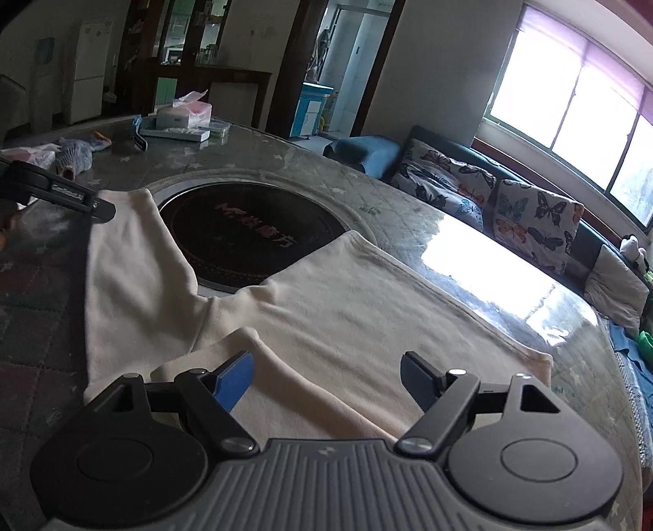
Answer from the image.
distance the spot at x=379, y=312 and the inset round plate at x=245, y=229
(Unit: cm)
16.8
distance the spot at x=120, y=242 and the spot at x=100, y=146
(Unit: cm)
32.4
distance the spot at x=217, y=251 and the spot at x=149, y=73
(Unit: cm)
352.7
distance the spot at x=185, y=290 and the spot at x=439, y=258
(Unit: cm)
31.2
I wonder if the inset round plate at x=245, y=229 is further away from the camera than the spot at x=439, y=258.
Nope.
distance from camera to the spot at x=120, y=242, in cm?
23.7
